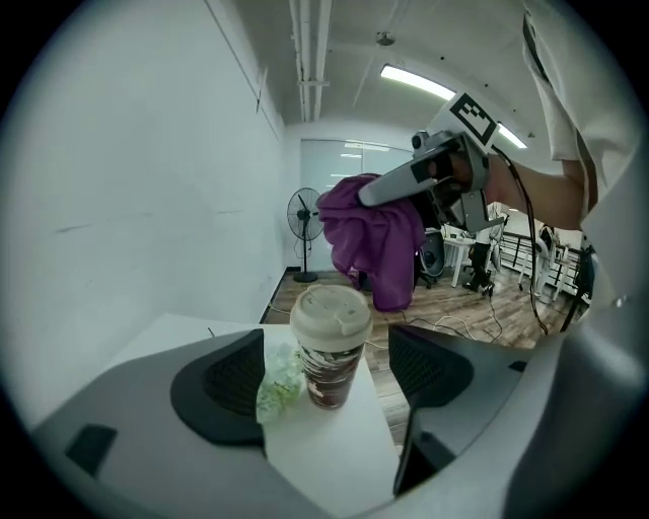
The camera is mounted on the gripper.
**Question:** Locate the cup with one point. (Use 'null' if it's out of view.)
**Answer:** <330, 344>

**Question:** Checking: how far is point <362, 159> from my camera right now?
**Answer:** approx. 2.4 metres

